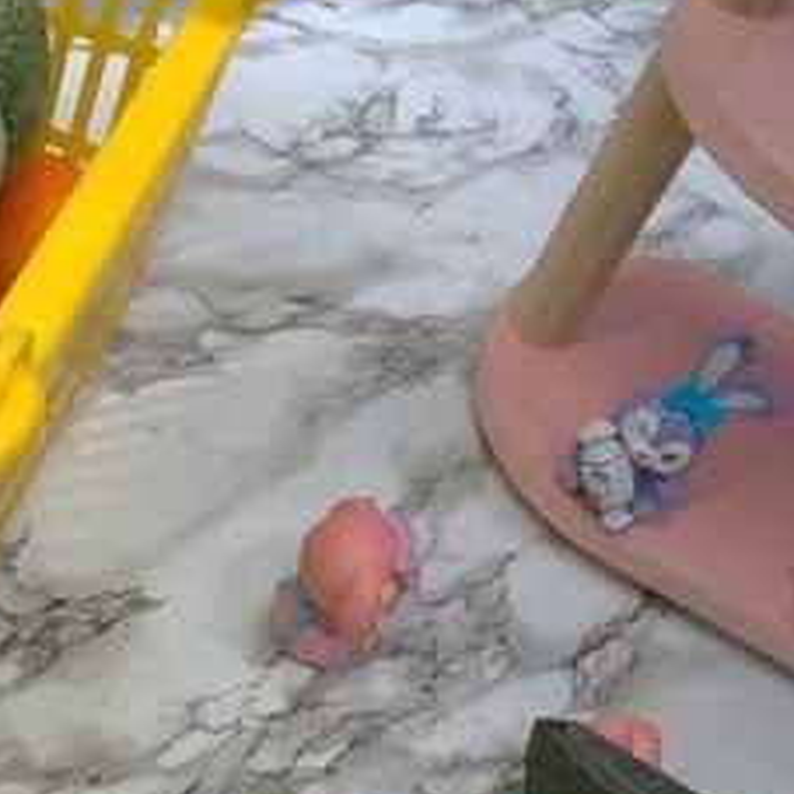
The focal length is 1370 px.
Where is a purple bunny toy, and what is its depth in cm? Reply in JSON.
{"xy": [624, 463], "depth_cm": 52.5}
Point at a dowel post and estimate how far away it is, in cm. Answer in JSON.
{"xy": [578, 253], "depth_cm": 55.2}
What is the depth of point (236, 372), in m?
0.589
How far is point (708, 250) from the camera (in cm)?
70.0
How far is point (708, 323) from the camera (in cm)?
62.0
